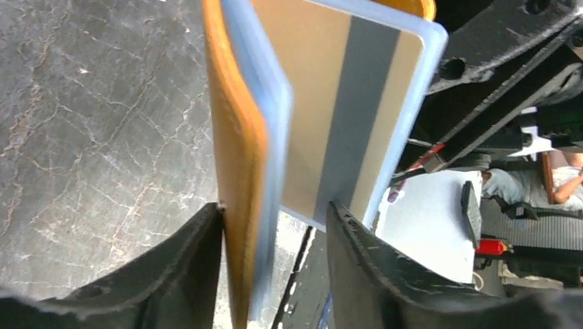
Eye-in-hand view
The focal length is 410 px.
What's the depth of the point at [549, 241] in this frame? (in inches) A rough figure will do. ~146 inches
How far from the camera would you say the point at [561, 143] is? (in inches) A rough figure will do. ~11 inches
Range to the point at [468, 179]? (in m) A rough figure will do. ~0.86 metres
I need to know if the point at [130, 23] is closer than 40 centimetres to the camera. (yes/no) yes
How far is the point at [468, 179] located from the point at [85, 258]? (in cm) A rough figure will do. ~81 centimetres
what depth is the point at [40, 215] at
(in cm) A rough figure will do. ~18 centimetres
